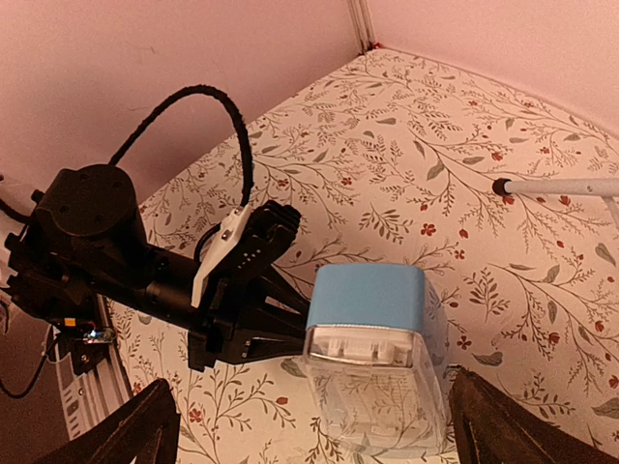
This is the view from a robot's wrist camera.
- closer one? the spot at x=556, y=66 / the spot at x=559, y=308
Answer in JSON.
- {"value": "spot at x=559, y=308"}
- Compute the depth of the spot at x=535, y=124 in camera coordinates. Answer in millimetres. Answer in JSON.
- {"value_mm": 385}
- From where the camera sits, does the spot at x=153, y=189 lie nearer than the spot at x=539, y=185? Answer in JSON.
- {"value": false}
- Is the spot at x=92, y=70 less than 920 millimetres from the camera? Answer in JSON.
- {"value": true}
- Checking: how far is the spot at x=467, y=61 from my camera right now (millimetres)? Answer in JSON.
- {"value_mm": 511}
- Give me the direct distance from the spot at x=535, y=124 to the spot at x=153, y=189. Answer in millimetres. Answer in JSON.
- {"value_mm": 684}
